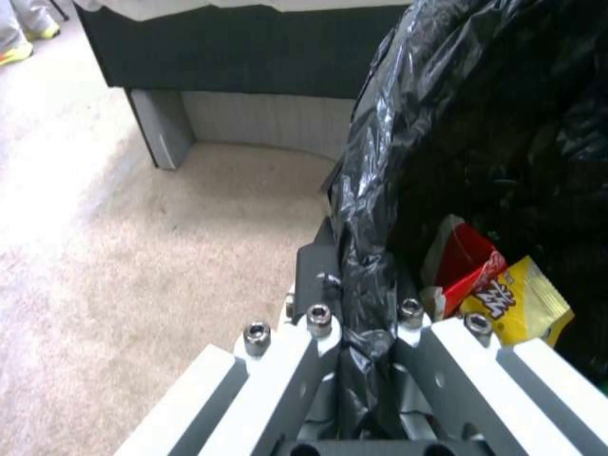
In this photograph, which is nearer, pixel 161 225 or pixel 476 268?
pixel 476 268

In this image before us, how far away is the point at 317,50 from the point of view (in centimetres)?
54.7

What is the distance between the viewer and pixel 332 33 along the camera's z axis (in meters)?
0.523

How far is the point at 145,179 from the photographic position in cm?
86.4

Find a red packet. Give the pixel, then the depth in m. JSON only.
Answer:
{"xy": [465, 266], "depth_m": 0.213}

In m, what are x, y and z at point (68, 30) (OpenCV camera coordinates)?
(-1.328, -0.859, 1.760)

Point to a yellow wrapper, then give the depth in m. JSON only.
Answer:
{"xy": [516, 300], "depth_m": 0.202}

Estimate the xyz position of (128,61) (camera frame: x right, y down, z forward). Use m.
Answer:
(-0.377, -0.279, 0.674)

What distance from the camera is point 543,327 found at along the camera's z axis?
19.2 cm

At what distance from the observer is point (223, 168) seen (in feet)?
2.801

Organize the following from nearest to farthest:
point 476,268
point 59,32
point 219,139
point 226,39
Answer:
point 476,268
point 226,39
point 219,139
point 59,32

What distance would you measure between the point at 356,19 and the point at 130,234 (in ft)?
2.028

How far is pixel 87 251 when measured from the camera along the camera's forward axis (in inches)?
28.68

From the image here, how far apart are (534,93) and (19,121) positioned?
1574 mm

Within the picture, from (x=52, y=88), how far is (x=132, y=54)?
969mm

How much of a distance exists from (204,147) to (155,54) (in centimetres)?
29.0

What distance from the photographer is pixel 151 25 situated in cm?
61.1

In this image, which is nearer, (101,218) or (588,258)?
(588,258)

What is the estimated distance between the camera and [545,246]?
0.716 feet
